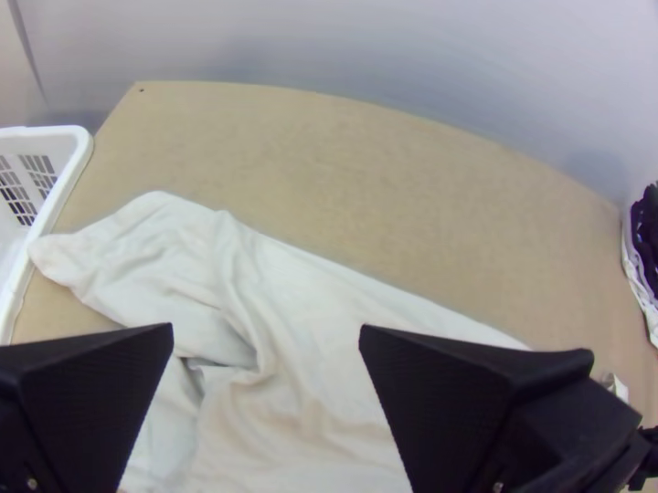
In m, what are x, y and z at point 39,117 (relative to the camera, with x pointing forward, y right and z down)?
(0.503, -0.720, -0.353)

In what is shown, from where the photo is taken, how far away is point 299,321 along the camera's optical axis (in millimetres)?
236

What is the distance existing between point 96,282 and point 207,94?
0.954ft

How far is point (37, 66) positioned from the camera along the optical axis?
38.4 cm

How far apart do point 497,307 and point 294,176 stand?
9.83 inches

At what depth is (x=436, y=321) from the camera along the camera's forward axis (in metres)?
0.266

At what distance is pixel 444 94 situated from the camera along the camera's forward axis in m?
0.513

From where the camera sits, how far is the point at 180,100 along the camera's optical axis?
1.154ft

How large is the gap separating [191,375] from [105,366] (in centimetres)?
16.2

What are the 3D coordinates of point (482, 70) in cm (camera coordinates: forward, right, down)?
(45.8, 29.5, -31.0)

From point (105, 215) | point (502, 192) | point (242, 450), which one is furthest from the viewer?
point (502, 192)

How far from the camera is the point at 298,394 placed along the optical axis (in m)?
0.207

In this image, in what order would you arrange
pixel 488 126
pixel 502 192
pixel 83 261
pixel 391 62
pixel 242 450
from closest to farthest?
pixel 242 450 → pixel 83 261 → pixel 502 192 → pixel 391 62 → pixel 488 126

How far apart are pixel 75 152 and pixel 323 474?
405mm

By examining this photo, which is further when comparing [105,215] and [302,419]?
[105,215]

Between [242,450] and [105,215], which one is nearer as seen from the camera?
[242,450]

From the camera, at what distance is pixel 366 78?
501mm

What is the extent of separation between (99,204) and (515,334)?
0.446 meters

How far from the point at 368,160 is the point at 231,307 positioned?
230 millimetres

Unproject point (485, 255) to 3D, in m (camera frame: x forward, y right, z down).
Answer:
(0.320, 0.175, 0.009)

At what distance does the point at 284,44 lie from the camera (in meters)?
0.447

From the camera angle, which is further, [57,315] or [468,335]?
[468,335]

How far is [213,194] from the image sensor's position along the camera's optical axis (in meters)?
0.284
